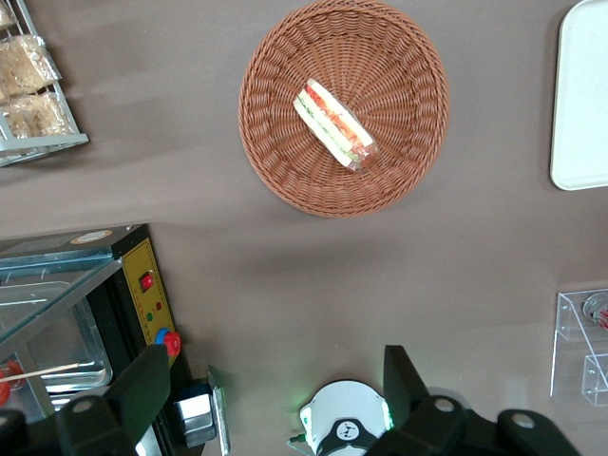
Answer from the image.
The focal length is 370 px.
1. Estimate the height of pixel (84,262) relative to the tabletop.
12.5 cm
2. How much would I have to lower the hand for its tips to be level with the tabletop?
45.8 cm
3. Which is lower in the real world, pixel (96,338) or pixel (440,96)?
pixel (440,96)
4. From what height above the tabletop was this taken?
59.6 cm
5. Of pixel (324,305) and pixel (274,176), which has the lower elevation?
pixel (324,305)
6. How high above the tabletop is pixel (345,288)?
0.0 cm
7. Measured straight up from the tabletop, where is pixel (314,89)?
4.8 cm
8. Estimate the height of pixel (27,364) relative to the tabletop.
27.1 cm
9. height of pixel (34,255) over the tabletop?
11.5 cm
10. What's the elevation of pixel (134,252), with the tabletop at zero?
7.0 cm
